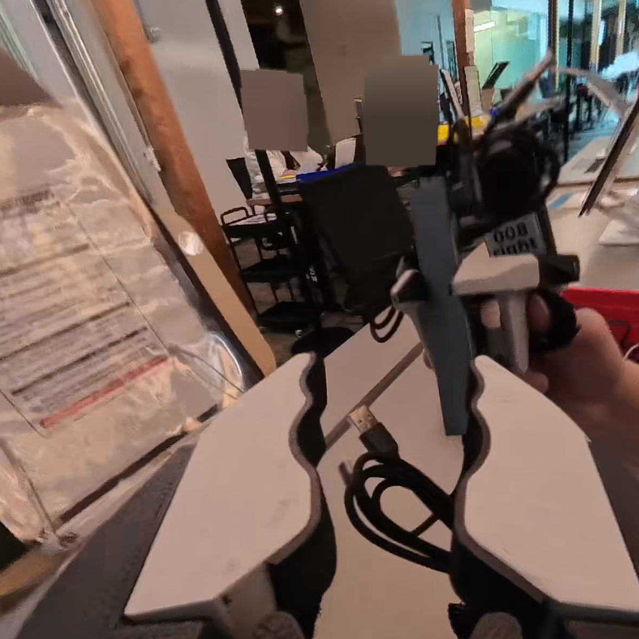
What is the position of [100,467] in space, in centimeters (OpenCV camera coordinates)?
(-18.1, 13.3, 39.9)

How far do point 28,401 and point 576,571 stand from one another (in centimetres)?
42.9

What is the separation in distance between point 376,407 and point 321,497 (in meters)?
0.58

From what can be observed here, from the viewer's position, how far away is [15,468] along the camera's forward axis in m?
0.37

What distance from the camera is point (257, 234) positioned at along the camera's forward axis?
2.61 m

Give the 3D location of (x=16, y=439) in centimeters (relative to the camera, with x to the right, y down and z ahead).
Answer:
(-22.8, 10.0, 37.8)

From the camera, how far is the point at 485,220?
242 millimetres

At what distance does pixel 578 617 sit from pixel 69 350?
0.44 m

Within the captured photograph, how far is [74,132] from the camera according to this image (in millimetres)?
470

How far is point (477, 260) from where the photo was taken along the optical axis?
0.20 meters

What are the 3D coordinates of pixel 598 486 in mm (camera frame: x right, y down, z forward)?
(52, 31, 69)

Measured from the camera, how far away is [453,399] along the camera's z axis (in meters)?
0.20

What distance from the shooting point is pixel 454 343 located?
0.20 meters

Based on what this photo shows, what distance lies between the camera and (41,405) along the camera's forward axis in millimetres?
394

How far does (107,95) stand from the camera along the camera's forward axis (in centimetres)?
461.6
